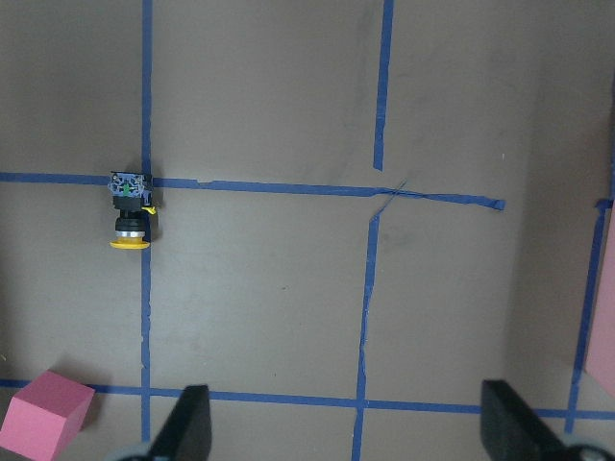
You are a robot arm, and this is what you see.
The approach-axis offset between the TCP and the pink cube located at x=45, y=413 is 269 millimetres.
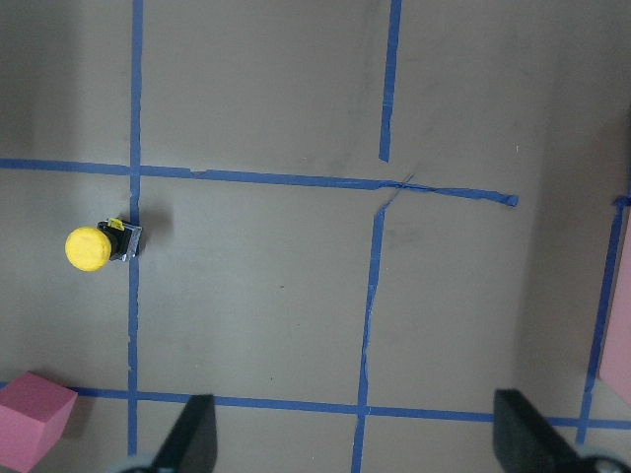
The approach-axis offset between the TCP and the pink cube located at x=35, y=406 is 265 millimetres.
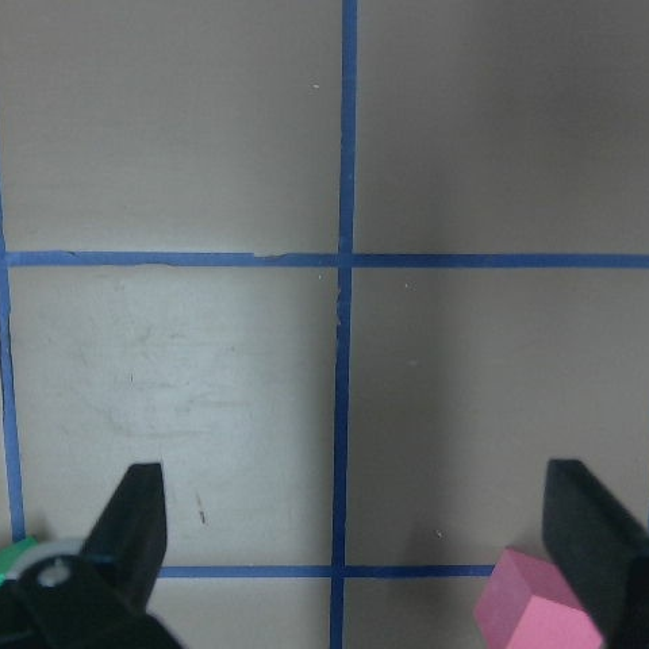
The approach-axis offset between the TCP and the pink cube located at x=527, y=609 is 230 millimetres.
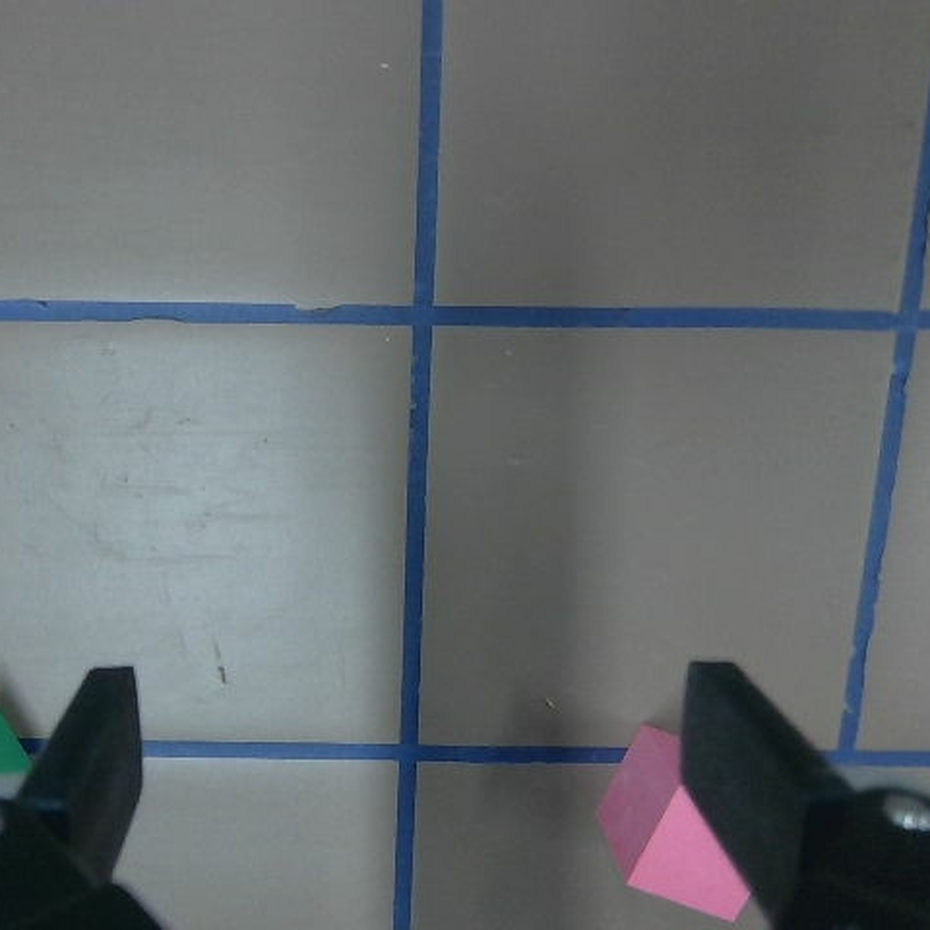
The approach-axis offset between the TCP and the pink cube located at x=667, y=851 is 249 millimetres.
